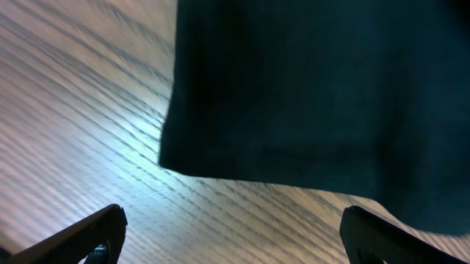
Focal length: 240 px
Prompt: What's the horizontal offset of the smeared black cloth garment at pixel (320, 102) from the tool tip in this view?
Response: right 0.043 metres

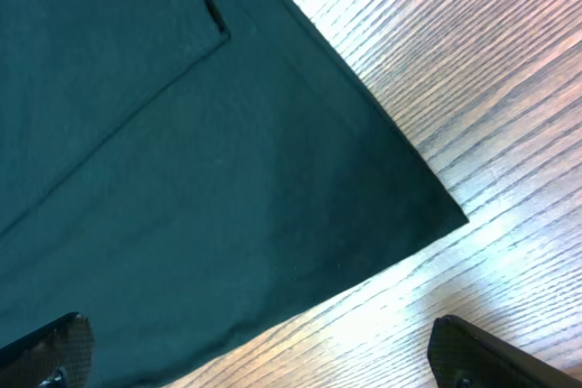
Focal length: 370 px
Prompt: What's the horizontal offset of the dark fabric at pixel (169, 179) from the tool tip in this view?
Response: left 0.063 metres

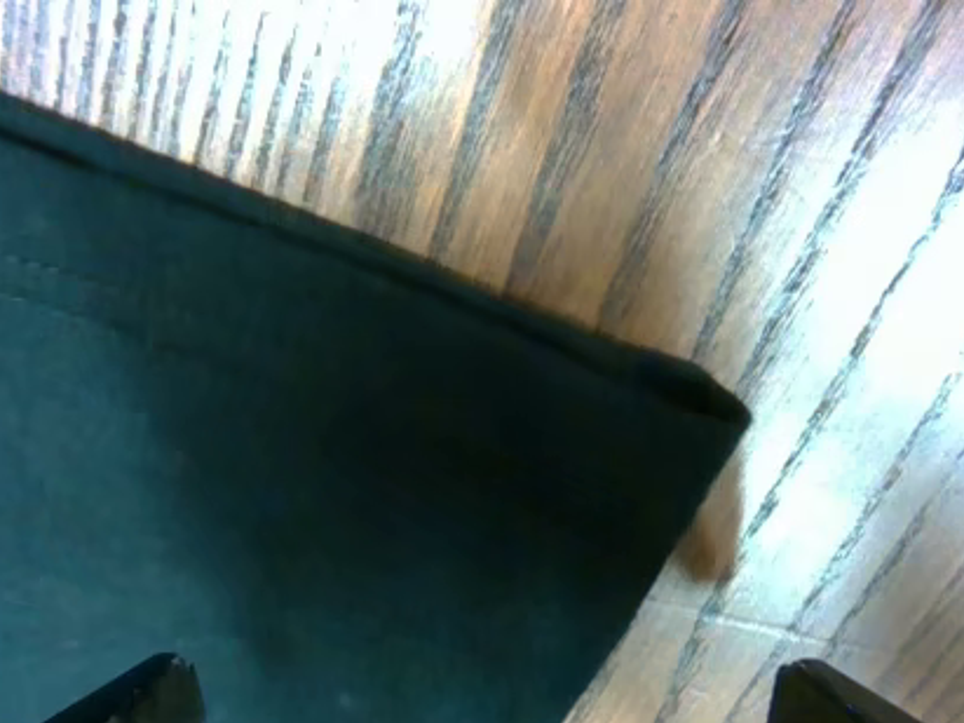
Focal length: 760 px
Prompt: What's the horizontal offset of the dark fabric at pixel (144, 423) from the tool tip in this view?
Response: left 0.047 metres

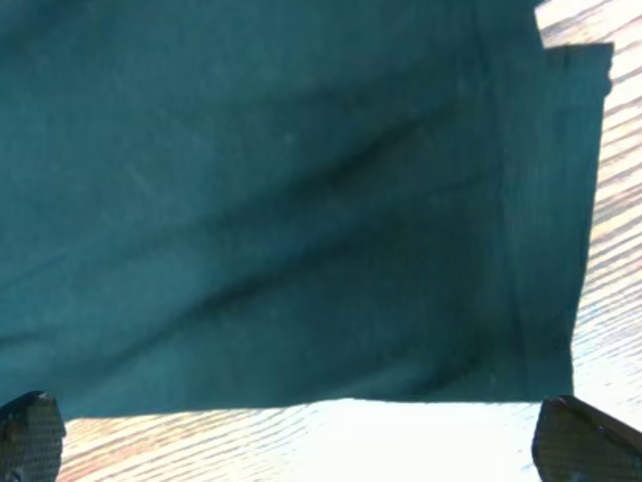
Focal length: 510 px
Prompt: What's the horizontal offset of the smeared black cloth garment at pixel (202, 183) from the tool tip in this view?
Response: left 0.039 metres

